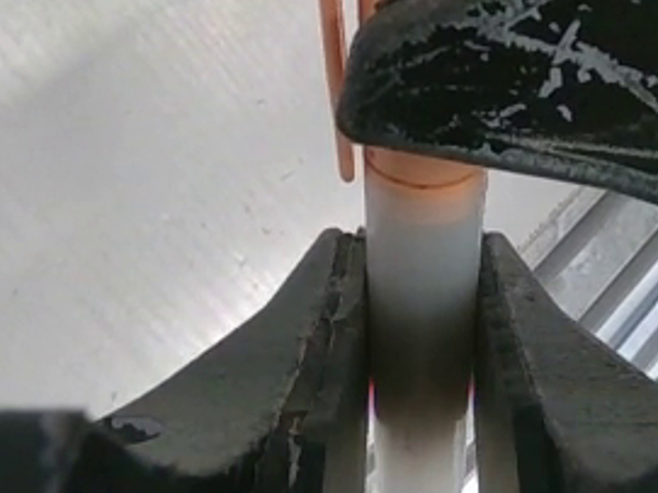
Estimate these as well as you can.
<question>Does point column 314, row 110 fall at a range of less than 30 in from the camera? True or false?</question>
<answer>true</answer>
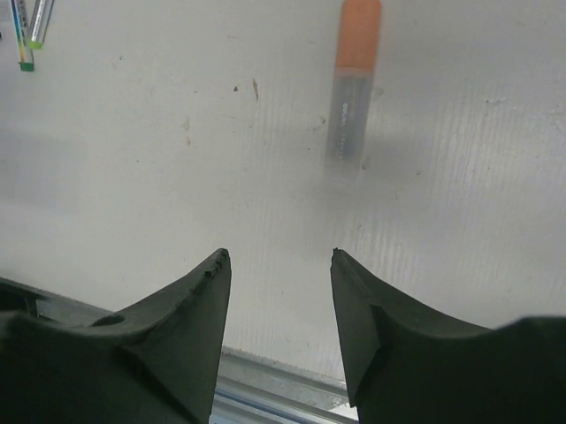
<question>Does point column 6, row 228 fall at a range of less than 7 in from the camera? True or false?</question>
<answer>false</answer>
